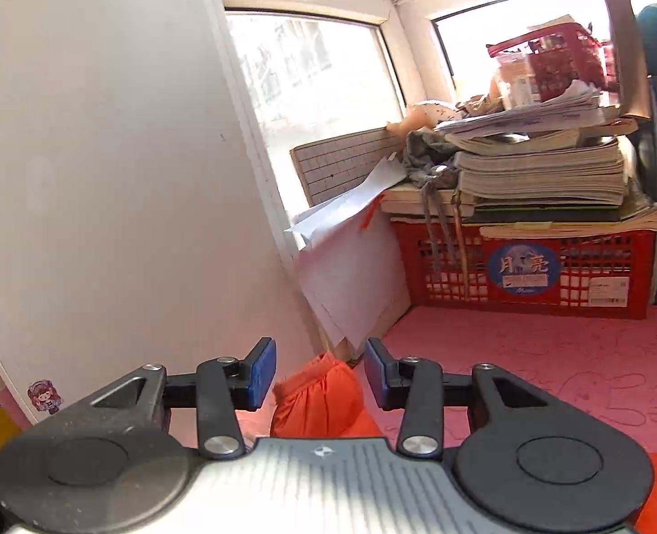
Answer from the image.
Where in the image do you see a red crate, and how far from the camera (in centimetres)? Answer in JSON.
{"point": [528, 266], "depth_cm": 38.3}
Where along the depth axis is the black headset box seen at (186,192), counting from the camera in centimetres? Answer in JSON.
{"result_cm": null}
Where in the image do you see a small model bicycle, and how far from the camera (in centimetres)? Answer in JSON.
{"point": null, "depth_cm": null}
